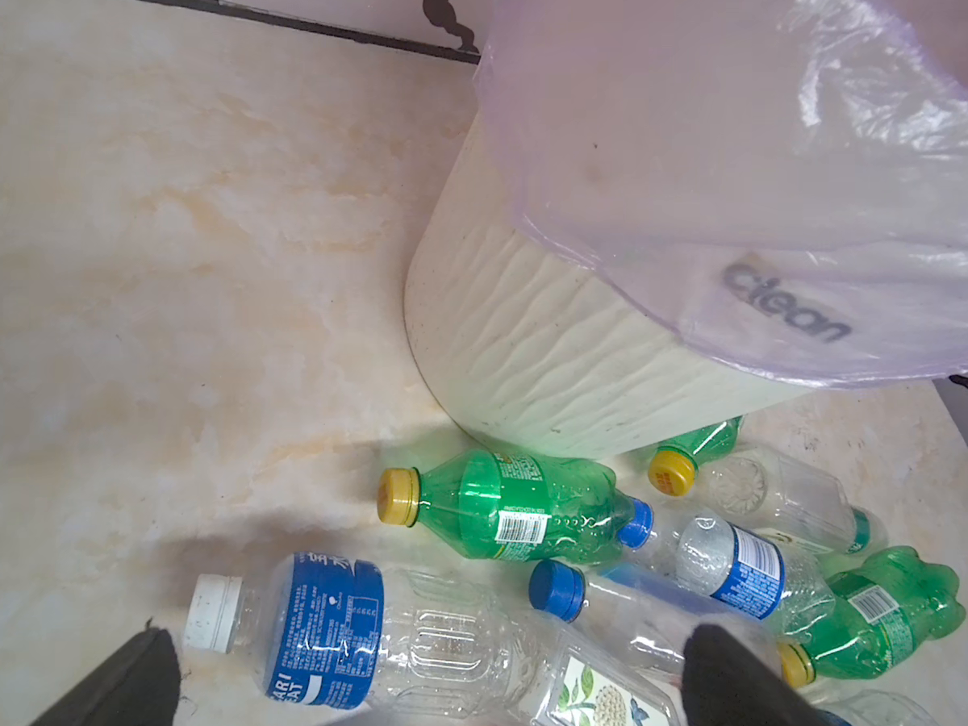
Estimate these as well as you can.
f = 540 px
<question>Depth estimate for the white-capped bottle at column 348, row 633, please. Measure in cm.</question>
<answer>25.5</answer>
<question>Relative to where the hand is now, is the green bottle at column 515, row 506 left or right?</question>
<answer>right</answer>
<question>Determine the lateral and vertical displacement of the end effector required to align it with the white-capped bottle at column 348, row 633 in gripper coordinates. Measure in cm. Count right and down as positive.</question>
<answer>(-3.3, 13.7)</answer>
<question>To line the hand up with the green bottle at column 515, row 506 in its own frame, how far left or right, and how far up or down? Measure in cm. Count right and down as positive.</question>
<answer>(5.6, 12.6)</answer>
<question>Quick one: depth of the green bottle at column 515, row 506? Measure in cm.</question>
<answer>31.3</answer>
